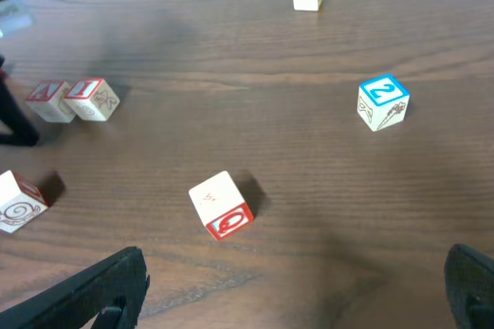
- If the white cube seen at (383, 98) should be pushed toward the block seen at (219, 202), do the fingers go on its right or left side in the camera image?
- Right.
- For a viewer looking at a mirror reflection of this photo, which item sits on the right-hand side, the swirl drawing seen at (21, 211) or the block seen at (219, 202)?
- The swirl drawing.
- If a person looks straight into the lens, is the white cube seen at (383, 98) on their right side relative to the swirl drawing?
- No.
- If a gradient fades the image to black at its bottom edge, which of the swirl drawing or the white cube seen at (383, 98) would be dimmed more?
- The swirl drawing.
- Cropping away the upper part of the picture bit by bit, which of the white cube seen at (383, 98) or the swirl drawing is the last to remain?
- The swirl drawing.
